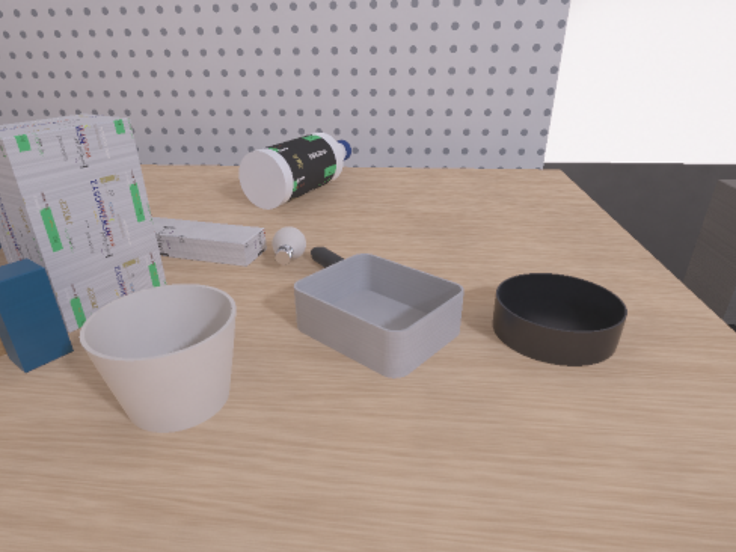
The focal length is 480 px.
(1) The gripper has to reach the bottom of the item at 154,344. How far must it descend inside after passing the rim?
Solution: 5 cm
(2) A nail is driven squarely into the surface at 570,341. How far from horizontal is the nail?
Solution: 0°
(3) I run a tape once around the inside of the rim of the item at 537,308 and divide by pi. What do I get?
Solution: 8 cm
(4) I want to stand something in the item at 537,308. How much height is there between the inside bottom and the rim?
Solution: 2 cm
